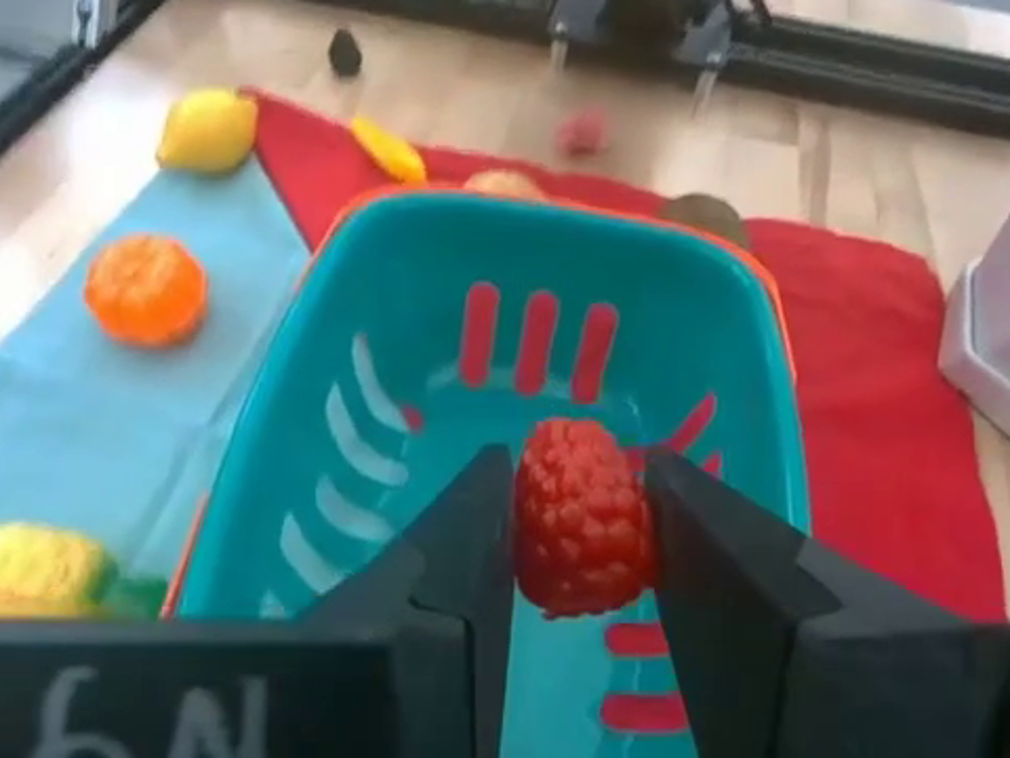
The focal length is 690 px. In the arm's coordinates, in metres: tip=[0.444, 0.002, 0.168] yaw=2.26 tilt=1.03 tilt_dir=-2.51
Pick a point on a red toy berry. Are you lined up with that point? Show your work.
Red toy berry: pixel (579, 502)
Going straight down, the gripper lands at: (566, 491)
Offset right in the picture ~ 0.001 m
Offset up in the picture ~ -0.006 m
Picture right, in the arm's axes = (cos(yaw), sin(yaw)) = (cos(2.26), sin(2.26)) = (-0.636, 0.772)
Picture up, in the arm's axes = (-sin(yaw), cos(yaw)) = (-0.772, -0.636)
Move = offset right * picture right + offset up * picture up = 0.001 * (-0.636, 0.772) + (-0.006) * (-0.772, -0.636) = (0.004, 0.005) m
New position = tip + move = (0.444, 0.002) + (0.004, 0.005) = (0.448, 0.007) m
Length of the move = sqrt(0.004**2 + 0.005**2) = 0.006 m
Lined up (within 0.02 m)? 0.006 < 0.02, so yes
